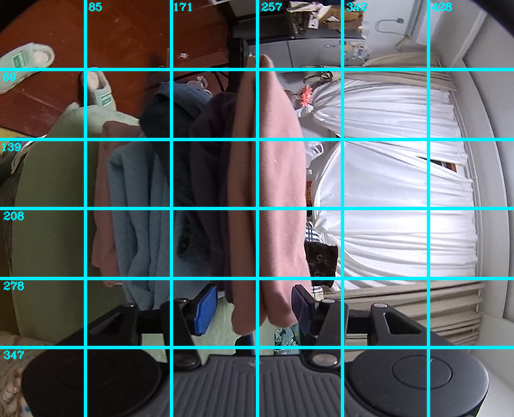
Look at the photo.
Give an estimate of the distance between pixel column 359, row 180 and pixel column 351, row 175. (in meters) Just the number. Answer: 0.10
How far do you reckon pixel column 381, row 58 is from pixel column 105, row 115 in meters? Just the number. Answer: 2.96
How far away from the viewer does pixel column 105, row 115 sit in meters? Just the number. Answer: 0.25
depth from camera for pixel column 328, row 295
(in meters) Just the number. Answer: 1.93
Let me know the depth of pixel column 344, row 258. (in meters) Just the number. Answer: 1.95
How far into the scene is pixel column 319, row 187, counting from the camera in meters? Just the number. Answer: 2.07
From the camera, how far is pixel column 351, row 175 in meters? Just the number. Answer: 2.09
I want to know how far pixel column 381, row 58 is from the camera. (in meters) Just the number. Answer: 1.88
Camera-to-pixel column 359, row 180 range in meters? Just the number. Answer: 2.06
